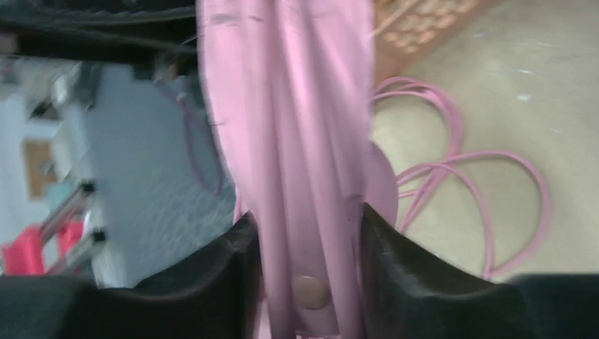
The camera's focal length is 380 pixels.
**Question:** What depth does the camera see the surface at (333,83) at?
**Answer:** Roughly 0.102 m

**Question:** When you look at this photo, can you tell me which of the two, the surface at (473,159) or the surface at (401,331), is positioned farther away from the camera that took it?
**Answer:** The surface at (473,159)

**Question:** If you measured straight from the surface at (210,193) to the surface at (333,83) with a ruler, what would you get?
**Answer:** Roughly 0.486 m

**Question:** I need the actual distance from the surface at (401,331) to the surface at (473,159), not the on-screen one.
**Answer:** Roughly 0.309 m

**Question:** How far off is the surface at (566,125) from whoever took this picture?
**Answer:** Roughly 0.292 m

